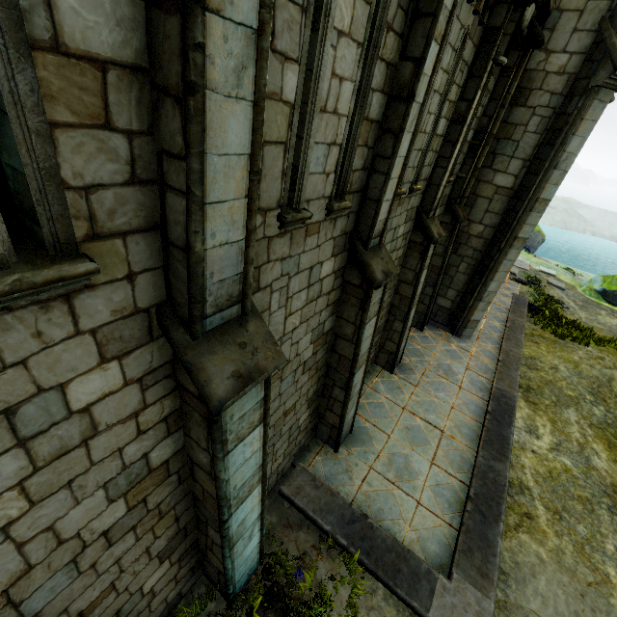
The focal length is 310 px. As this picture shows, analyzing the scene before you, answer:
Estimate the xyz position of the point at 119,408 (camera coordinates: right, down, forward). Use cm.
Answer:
(-151, 79, 245)

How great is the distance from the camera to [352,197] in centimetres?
434

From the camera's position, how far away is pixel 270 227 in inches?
123

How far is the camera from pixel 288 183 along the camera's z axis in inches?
120

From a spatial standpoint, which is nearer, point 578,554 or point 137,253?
point 137,253

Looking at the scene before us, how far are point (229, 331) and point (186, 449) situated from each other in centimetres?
163

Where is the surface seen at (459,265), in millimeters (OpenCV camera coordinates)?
(5575, -1585, 11398)

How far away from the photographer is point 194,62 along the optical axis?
154 cm

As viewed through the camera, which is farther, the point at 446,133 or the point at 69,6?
the point at 446,133

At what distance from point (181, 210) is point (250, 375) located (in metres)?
1.45

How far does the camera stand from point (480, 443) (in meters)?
7.82

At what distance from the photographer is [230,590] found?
4410 mm

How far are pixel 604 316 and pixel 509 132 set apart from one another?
14573 millimetres

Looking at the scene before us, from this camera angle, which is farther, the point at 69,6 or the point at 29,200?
the point at 29,200

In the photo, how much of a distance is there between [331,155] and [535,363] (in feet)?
40.2

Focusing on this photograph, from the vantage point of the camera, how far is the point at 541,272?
69.9 ft

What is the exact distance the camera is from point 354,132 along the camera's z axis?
3.68 metres

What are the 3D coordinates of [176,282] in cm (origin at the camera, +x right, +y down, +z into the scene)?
(-97, -19, 226)

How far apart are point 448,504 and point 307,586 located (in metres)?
3.35

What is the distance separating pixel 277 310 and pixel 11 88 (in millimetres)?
2878

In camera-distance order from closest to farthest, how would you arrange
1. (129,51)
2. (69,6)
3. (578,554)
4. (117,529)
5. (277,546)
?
1. (69,6)
2. (129,51)
3. (117,529)
4. (277,546)
5. (578,554)

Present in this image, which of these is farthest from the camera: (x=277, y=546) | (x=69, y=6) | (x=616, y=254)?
(x=616, y=254)

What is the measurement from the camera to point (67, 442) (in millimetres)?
2195
